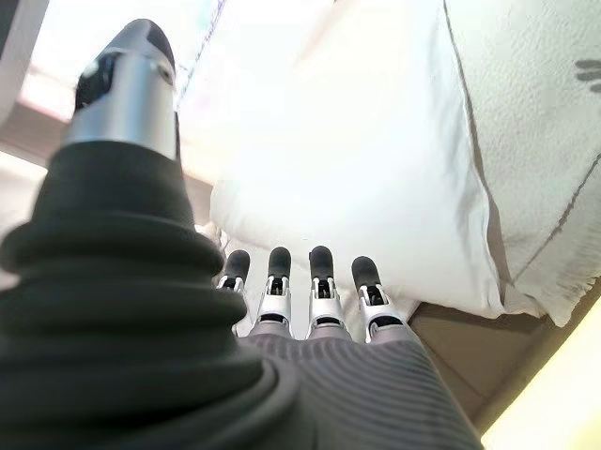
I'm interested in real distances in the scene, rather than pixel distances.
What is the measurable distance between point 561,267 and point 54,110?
3.720 meters

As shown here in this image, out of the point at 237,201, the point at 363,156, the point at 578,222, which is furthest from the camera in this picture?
the point at 237,201

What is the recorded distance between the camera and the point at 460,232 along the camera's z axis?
441mm

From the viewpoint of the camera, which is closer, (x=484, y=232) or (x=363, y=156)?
(x=484, y=232)

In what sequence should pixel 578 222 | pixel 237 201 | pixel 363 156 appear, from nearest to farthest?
pixel 578 222 < pixel 363 156 < pixel 237 201

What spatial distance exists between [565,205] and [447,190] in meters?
0.147

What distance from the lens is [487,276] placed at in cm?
41.7

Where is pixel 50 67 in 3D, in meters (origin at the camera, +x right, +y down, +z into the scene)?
(-2.085, -1.291, 2.736)

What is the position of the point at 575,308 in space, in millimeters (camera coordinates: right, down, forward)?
(418, 142, 425)

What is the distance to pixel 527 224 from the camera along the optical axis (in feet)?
1.438

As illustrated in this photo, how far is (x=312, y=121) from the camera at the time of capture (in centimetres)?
92.9

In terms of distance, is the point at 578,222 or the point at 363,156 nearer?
the point at 578,222

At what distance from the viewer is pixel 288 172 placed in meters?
0.918

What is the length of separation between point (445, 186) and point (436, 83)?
0.193 metres

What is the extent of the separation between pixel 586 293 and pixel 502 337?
0.438ft

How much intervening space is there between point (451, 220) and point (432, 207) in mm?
34

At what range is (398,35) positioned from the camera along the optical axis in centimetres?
66.0

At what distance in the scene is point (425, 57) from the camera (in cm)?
55.6

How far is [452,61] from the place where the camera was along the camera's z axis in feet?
1.725

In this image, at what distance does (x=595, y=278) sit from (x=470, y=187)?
0.661ft

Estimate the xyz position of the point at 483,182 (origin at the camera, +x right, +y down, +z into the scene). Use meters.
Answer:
(0.308, -0.040, 0.453)

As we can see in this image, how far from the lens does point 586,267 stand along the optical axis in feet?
1.361
